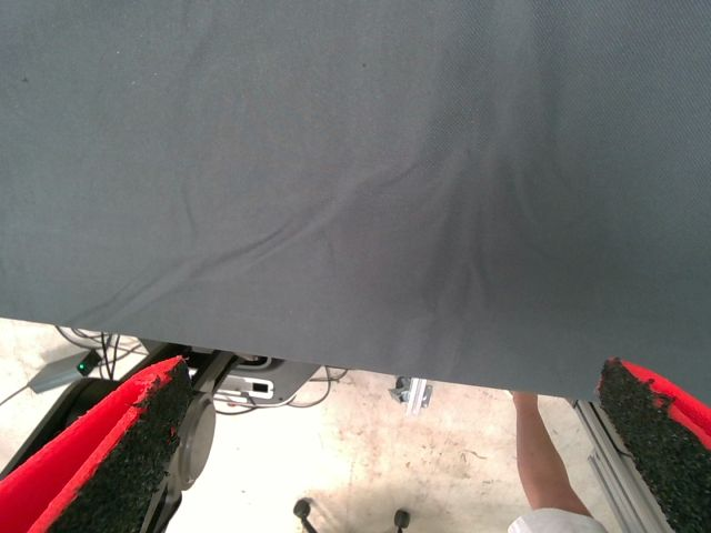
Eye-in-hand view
[INFO] distance camera to the surface at 410,350 (cm): 26.9
[INFO] distance camera to the surface at 142,375 (cm): 8.5
[INFO] distance camera to the surface at 459,451 (cm): 164.7
